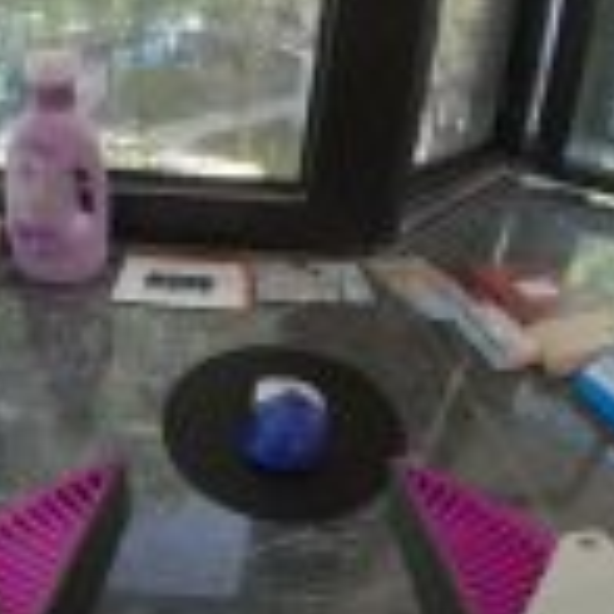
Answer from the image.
The point at (9,422) sits 42.2 centimetres from the camera.
The point at (360,203) sits 73.9 centimetres from the camera.
The point at (115,122) sits 67.7 centimetres from the camera.
The point at (15,554) sits 9.5 centimetres from the camera.
The point at (222,598) sits 33.0 centimetres from the camera.
